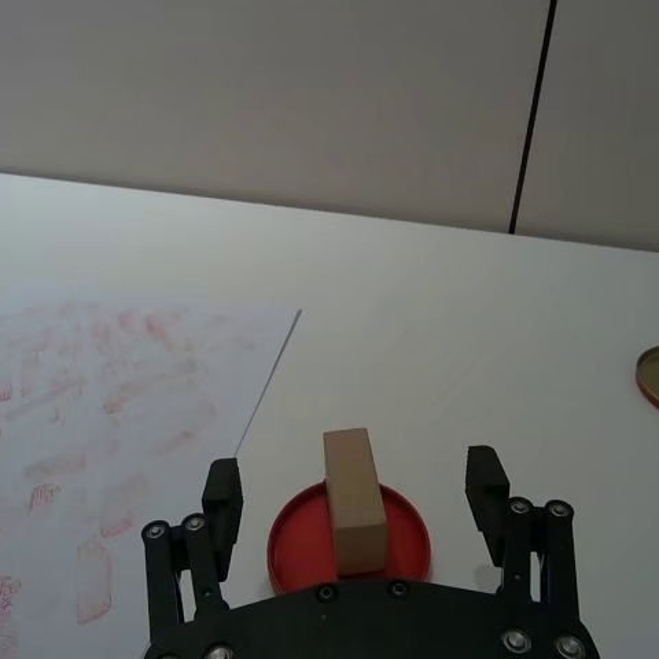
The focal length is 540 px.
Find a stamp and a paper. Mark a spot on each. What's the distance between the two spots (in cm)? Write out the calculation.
Stamp: at (354, 505), depth ≈ 19.0 cm
Paper: at (54, 411), depth ≈ 28.0 cm
Gap in the image plane ≈ 15.6 cm
Depth gap = 28.0 − 19.0 = 9.0 cm
Straight-line distance = √(gap in the image plane² + depth gap²) = √(15.6² + 9.0²) = 18.0 cm
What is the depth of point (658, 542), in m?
0.226
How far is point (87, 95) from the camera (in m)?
0.500
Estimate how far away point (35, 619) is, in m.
0.194
